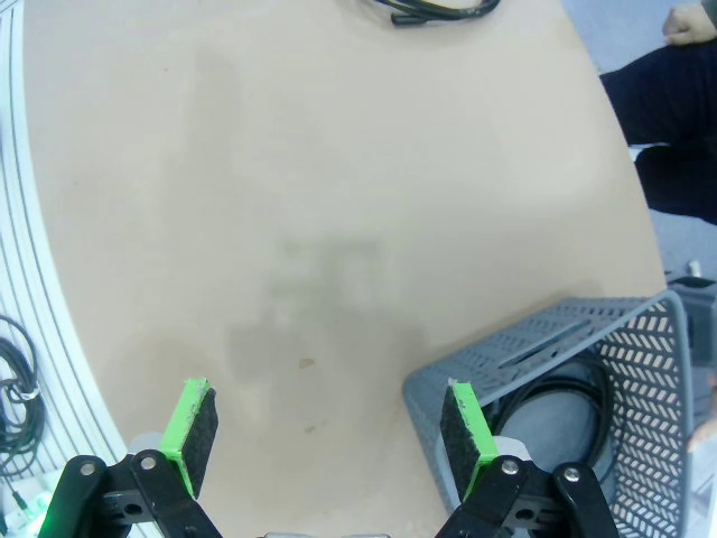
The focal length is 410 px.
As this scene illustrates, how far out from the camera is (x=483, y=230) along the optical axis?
1.149ft

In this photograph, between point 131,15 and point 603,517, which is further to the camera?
point 131,15

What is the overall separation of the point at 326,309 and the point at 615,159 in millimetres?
346

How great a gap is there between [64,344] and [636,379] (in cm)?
65.7

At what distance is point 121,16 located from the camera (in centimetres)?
29.8

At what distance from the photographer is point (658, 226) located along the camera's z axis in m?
1.35

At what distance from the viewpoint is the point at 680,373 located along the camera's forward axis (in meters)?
0.25

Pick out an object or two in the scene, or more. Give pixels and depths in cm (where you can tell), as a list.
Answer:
- coiled black cable (583, 391)
- tan worktop (337, 202): 33.2 cm

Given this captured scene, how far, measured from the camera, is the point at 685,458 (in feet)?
0.84

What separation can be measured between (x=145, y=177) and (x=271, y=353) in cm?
18.6

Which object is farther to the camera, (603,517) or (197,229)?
(197,229)

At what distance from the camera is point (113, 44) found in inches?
11.77

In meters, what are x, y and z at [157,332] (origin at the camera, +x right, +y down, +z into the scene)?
(-0.170, 0.045, 0.314)

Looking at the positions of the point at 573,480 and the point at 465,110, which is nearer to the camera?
the point at 573,480

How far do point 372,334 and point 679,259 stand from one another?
1.72 m

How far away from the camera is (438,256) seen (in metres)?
0.34

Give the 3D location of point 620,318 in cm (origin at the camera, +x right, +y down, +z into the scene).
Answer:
(17.7, 2.7, 23.6)

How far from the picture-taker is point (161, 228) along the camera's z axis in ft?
1.03
